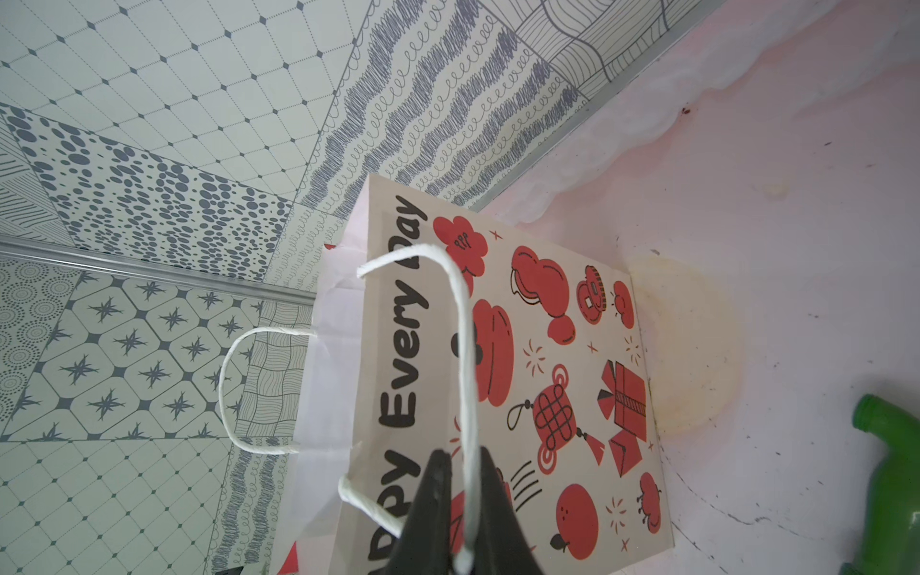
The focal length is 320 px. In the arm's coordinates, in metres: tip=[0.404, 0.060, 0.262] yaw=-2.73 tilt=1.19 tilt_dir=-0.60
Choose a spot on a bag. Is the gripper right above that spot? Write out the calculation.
Bag: pixel (547, 348)
Where the gripper would land: (737, 455)
Offset right in the image ≈ -0.043 m
Offset up in the image ≈ 0.058 m
Image right, in the arm's axes = (cos(yaw), sin(yaw)) = (cos(-2.73), sin(-2.73)) = (-0.916, -0.400)
Image up, in the arm's axes = (-sin(yaw), cos(yaw)) = (0.400, -0.916)
Move = offset right * image right + offset up * image up = -0.043 * (-0.916, -0.400) + 0.058 * (0.400, -0.916) = (0.063, -0.036) m
Goal = tip + move = (0.404, 0.060) + (0.063, -0.036) = (0.467, 0.024) m
Distance to move = sqrt(0.063^2 + (-0.036)^2) = 0.073 m
Lined up (within 0.02 m)? 0.073 >= 0.02, so no
